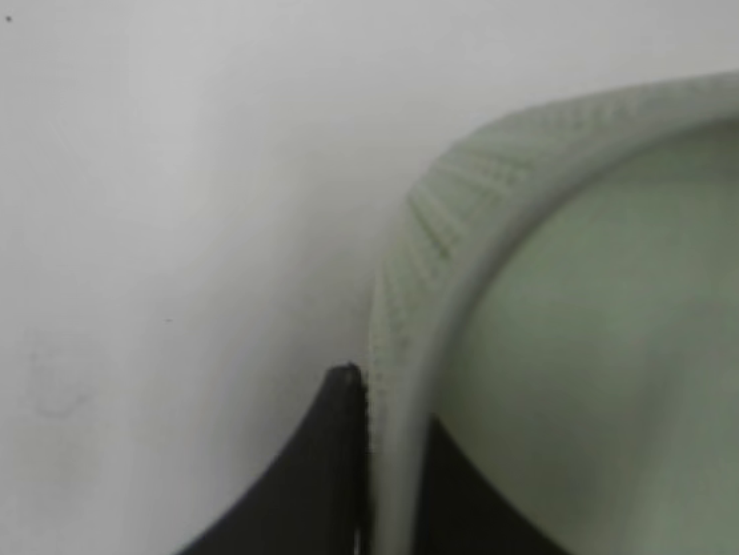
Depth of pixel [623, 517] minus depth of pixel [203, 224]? I'd say -4.6 cm.
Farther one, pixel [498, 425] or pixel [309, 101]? Pixel [309, 101] is more distant.
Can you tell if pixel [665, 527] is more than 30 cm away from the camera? Nope
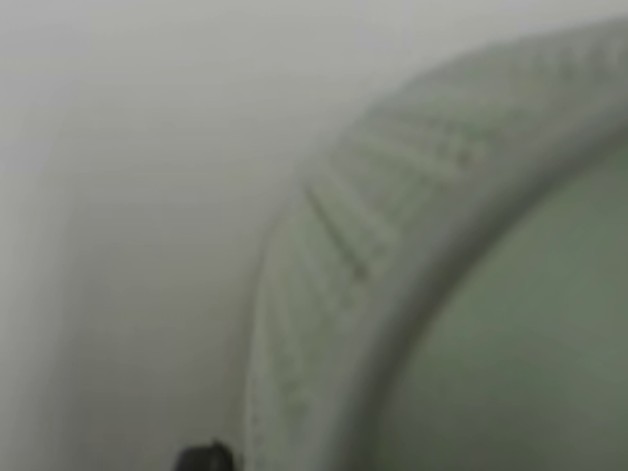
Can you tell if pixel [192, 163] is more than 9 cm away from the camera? Yep
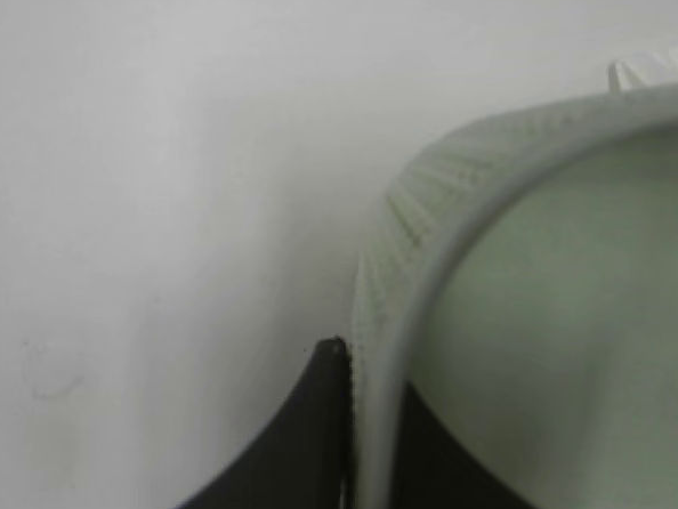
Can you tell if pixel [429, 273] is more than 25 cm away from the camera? Nope
